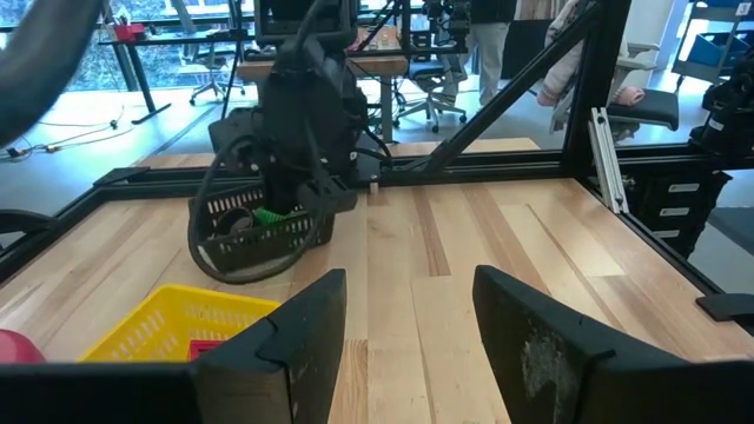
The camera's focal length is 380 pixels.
After going 5.1 in forward, am I still short of the black slatted basket at pixel x=242, y=254? (yes/no) Answer: yes
Lateral offset, tool tip to the black slatted basket at pixel x=242, y=254? Answer: 6 in left
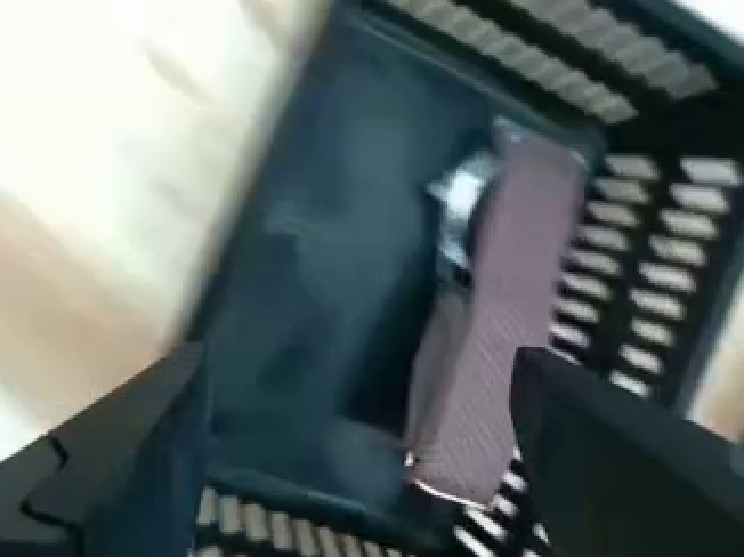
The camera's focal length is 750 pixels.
After going 6.9 in forward, am I still short of the black basket at pixel x=327, y=247? (yes/no) Answer: no
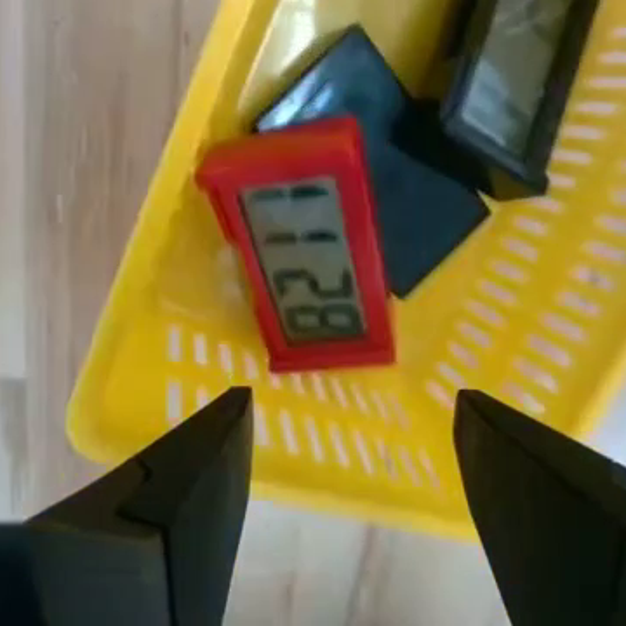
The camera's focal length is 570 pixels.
After going 0.53 in forward, am I still short of the digit display? (yes/no) Answer: yes
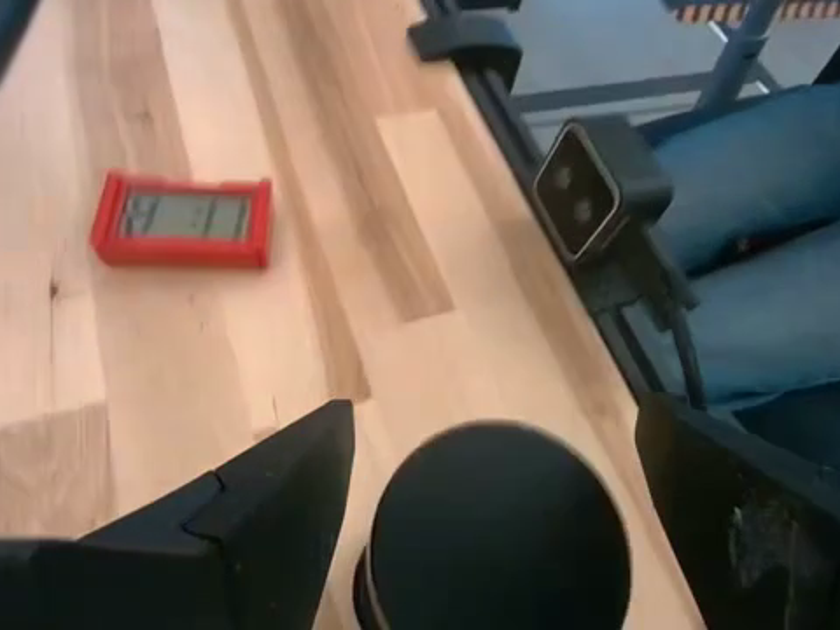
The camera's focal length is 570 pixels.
After going 9 in forward, am I still short of the red rectangle at pixel x=182, y=219? (yes/no) Answer: no
